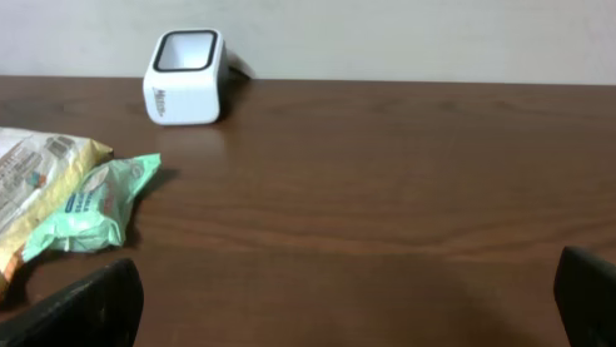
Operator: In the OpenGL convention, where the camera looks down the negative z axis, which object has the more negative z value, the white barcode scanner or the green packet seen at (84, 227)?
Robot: The white barcode scanner.
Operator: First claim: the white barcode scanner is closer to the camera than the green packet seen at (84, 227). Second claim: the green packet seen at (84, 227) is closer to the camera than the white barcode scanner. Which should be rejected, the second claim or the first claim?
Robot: The first claim.
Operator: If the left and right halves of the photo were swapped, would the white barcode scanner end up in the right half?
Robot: Yes.
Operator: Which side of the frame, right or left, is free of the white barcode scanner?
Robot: Right.
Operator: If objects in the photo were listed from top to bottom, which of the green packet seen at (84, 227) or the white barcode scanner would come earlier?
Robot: The white barcode scanner.
